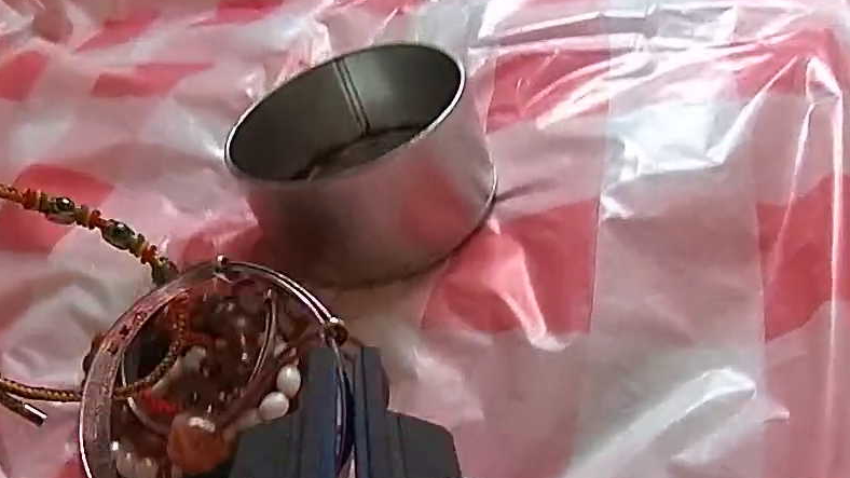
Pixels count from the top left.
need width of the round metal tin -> 91 mm
